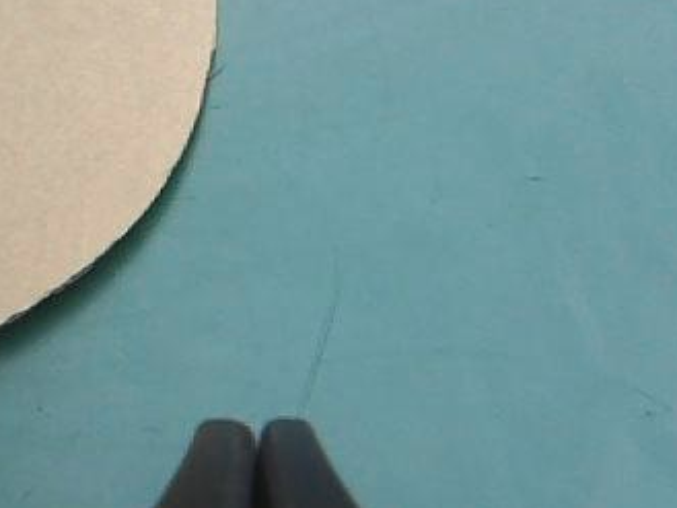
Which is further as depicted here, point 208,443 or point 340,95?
point 340,95

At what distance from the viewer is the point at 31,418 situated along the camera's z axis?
0.22m

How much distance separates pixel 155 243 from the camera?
9.42 inches

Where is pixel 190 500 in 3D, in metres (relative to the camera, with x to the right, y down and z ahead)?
(-0.014, 0.023, 0.096)

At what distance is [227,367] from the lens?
0.23 meters

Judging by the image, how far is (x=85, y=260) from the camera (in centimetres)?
22.8

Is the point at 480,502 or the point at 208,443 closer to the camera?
the point at 208,443

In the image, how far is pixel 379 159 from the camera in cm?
26.0

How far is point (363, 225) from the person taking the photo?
252mm

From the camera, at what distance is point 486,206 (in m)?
0.26

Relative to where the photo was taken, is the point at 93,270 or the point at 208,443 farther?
the point at 93,270

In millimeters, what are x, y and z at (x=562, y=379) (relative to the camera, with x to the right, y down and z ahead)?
(52, 29, 245)

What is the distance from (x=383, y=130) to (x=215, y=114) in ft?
0.14

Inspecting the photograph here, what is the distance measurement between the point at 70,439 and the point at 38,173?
6.2 cm

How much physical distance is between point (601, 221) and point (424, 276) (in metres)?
0.05

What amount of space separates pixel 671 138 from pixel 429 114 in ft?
0.21

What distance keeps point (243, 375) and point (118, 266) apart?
0.04 metres

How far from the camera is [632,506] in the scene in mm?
235

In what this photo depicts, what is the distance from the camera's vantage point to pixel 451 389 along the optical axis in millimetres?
238

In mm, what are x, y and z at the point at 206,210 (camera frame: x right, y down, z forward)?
(-32, -11, 245)

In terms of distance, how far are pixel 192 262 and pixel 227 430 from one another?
0.421 feet
